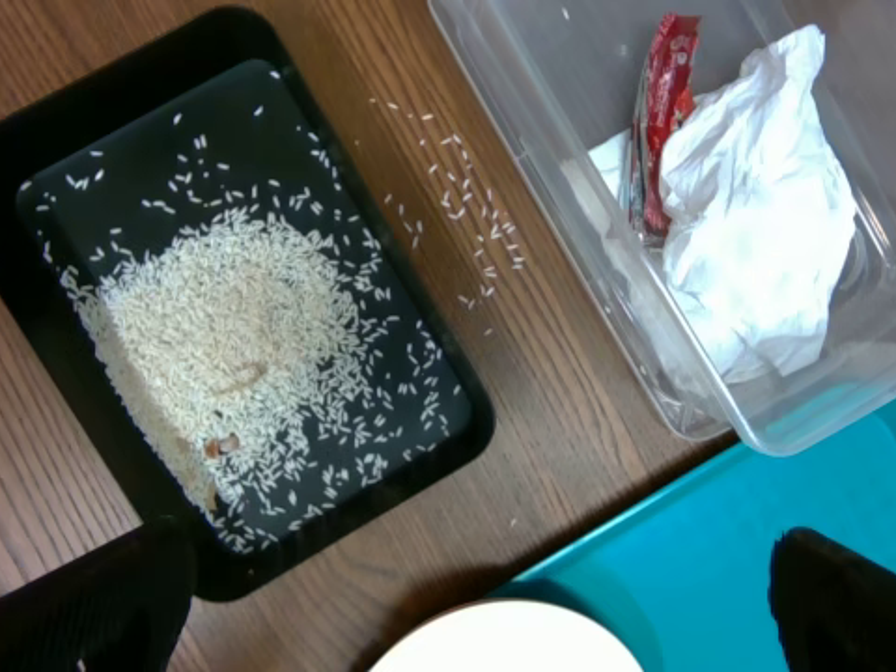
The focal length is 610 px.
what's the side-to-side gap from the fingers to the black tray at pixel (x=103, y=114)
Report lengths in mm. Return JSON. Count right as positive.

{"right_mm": -212}

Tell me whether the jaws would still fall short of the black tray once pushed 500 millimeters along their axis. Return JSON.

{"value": false}

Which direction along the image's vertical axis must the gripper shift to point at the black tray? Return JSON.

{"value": "up"}

